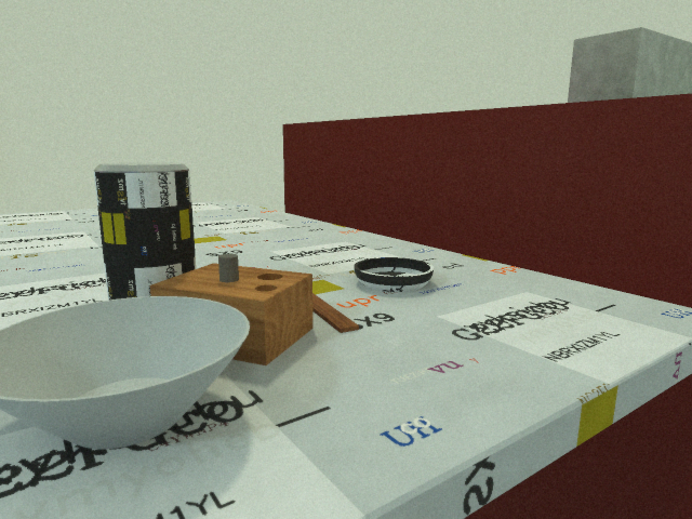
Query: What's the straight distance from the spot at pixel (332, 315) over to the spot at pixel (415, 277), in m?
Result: 0.105
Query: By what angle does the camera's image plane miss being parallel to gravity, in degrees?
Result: 13
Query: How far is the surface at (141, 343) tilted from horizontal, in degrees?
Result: 50
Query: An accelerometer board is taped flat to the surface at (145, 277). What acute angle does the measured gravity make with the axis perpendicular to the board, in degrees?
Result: 90
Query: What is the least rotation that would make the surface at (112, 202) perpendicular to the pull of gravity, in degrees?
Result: 90
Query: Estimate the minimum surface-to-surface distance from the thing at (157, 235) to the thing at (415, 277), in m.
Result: 0.154
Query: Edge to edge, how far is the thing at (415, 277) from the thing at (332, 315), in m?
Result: 0.053
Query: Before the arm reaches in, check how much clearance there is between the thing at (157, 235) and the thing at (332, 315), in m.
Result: 0.087
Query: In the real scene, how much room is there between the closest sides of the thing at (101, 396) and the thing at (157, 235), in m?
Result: 0.054
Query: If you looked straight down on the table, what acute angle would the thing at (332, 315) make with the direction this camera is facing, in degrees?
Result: 26
